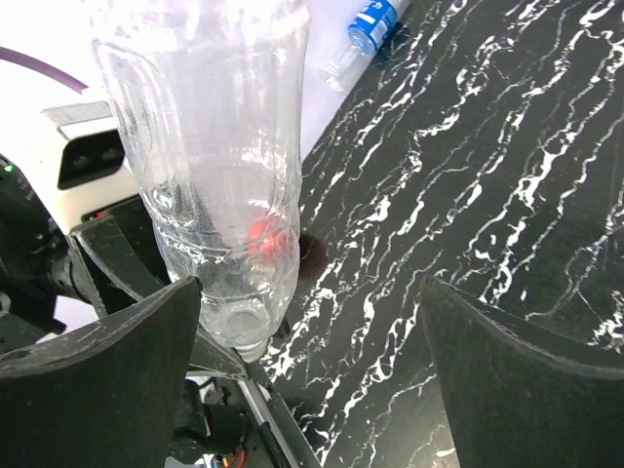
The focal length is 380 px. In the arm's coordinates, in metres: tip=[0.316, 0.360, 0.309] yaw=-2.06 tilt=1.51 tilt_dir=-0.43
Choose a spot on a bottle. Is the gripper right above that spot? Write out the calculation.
Bottle: at (202, 75)
Spot straight below the gripper: (538, 406)
Offset right in the picture ~ 0.023 m (measured parallel to the ground, though from here the point appears left of the landing spot)
Offset up in the picture ~ 0.033 m
Picture right, in the arm's axes = (cos(yaw), sin(yaw)) = (cos(-2.06), sin(-2.06)) = (-0.470, -0.883)
Picture up, in the arm's axes = (-sin(yaw), cos(yaw)) = (0.883, -0.470)
Move = offset right * picture right + offset up * picture up = 0.023 * (-0.470, -0.883) + 0.033 * (0.883, -0.470) = (0.018, -0.036) m
New position = tip + move = (0.316, 0.360) + (0.018, -0.036) = (0.334, 0.324) m
Distance to move = sqrt(0.018**2 + (-0.036)**2) = 0.040 m
Lined up (within 0.02 m)? 0.040 >= 0.02, so no
